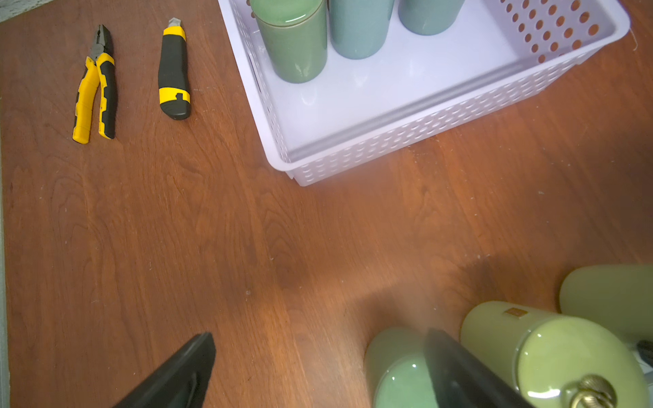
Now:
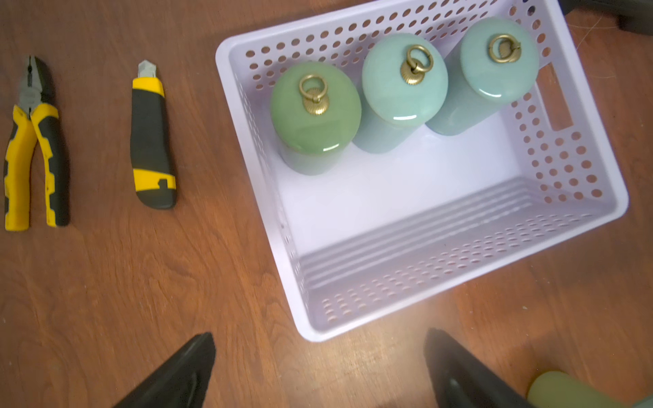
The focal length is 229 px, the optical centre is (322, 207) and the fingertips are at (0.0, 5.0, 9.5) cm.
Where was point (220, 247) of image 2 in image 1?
[223, 148]
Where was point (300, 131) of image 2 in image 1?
[272, 3]
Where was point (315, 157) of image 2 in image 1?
[290, 36]
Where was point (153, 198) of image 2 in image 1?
[172, 108]
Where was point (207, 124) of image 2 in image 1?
[216, 56]
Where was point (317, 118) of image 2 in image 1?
out of view
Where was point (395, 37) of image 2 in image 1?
out of view
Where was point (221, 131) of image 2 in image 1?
[227, 60]
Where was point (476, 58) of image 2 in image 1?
out of view
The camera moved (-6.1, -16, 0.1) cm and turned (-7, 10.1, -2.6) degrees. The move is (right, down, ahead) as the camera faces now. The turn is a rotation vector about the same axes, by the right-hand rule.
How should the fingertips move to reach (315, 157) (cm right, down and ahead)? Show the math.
Match in image 1: (290, 36)
Lens distortion: small
Corrected for the turn = (290, 36) rotated by (7, -10.1, 2.6) degrees = (251, -23)
Shift in y = -23 − 157 = -180 px
Pixels from centre = -23 − 207 = -230 px
Depth = (focal length × move down − pixels from centre × move ahead) ÷ shift = (229 × (-16) − (-230) × 0.1) ÷ (-180) = (-3664 − (-23)) ÷ (-180) = -3641 ÷ (-180) = 20.2 cm
Right of the camera ≈ -0.6 cm
Down from the camera ≈ -4.2 cm
Offset = (right, down, depth) − fingertips = (-0.6, -4.2, 20.2) − (0.0, 5.0, 9.5) = (-0.6, -9.2, 10.7) cm
Between the fingers? no
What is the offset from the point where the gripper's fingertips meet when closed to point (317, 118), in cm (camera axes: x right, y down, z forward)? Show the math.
Match in image 1: out of view, so can't triangulate
Depth by eye ≈ 19.1 cm
Right of the camera ≈ -0.4 cm
Down from the camera ≈ -7.0 cm
Offset = (right, down, depth) − fingertips = (-0.4, -7.0, 19.1) − (0.0, 5.0, 9.5) = (-0.4, -12.0, 9.6) cm
Between the fingers? no
